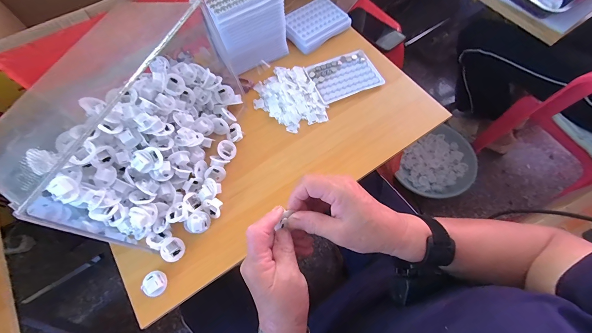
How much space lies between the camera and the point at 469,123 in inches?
40.08

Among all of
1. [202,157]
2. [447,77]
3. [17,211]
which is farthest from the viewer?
[447,77]

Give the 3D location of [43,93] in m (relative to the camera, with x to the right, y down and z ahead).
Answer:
(-0.323, -0.093, 0.342)

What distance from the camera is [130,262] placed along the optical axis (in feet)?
1.285

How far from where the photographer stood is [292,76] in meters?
0.518

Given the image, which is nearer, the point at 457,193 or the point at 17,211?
the point at 17,211

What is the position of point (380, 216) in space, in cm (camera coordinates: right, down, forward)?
(8.8, 5.2, 27.7)

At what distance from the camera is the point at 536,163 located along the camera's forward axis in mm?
1027

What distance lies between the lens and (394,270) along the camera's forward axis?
32.8 cm

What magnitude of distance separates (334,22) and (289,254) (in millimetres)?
495

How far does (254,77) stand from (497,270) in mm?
477

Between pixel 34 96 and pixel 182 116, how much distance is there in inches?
6.79

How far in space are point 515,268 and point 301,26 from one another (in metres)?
0.531

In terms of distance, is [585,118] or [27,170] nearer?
[27,170]

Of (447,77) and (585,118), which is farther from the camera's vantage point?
(447,77)

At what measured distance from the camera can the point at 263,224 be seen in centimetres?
27.6

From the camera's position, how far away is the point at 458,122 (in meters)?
1.054

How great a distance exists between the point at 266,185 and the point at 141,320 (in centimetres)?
25.6

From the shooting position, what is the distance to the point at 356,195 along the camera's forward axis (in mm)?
277

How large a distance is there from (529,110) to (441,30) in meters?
0.562

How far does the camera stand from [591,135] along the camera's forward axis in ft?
2.184

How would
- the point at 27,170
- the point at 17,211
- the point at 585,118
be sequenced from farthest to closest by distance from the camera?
the point at 585,118
the point at 27,170
the point at 17,211

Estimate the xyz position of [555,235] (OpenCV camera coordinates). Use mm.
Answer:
(292, 77, 302)
